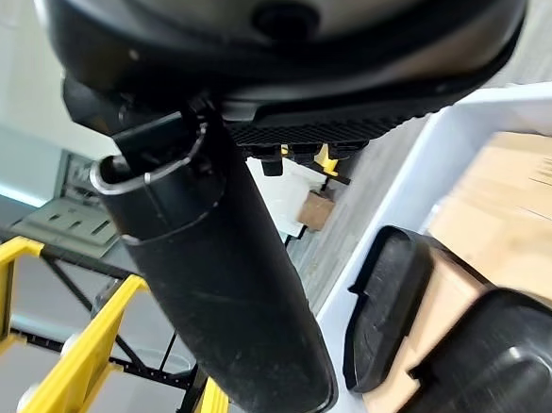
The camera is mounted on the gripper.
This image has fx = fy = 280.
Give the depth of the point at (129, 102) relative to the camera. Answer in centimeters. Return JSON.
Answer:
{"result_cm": 5.6}
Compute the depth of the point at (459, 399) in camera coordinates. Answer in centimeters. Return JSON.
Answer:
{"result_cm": 31.4}
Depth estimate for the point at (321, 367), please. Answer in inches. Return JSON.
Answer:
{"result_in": 3.4}
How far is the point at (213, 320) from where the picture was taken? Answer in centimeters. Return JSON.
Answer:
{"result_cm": 6.9}
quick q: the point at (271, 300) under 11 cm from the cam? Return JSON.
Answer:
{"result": true}
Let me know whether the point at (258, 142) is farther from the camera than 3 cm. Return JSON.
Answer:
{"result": true}
